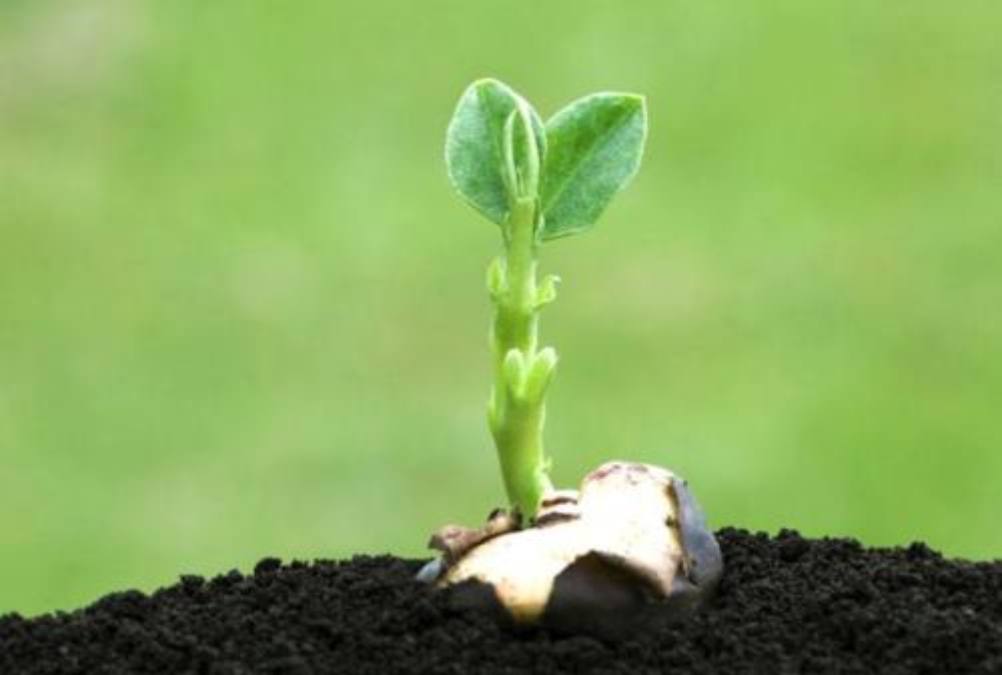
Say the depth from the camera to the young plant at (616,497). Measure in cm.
27.9 cm
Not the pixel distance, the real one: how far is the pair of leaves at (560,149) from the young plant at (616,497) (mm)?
32 mm
